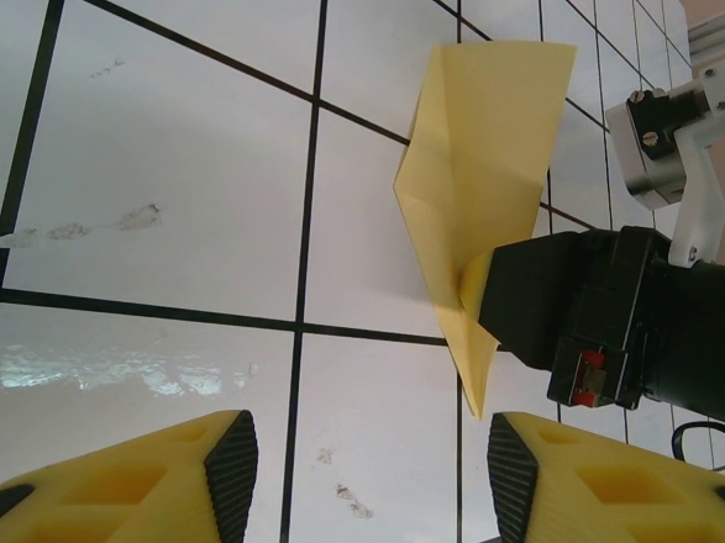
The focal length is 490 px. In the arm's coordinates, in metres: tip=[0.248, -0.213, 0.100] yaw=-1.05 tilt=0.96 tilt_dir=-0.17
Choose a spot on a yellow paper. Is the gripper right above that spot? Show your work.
Yellow paper: pixel (471, 178)
Spot straight below the gripper: (183, 404)
Offset right in the picture: about 0.153 m
Offset up in the picture: about 0.118 m
Picture right, in the arm's axes = (cos(yaw), sin(yaw)) = (cos(-1.05), sin(-1.05)) = (0.498, -0.867)
Picture up, in the arm's axes = (-sin(yaw), cos(yaw)) = (0.867, 0.498)
Move = offset right * picture right + offset up * picture up = 0.153 * (0.498, -0.867) + 0.118 * (0.867, 0.498) = (0.178, -0.074) m
Target = tip + move = (0.248, -0.213) + (0.178, -0.074) = (0.426, -0.287) m
Length of the move = sqrt(0.178^2 + (-0.074)^2) = 0.193 m
Lined up (within 0.02 m)? 0.193 >= 0.02, so no
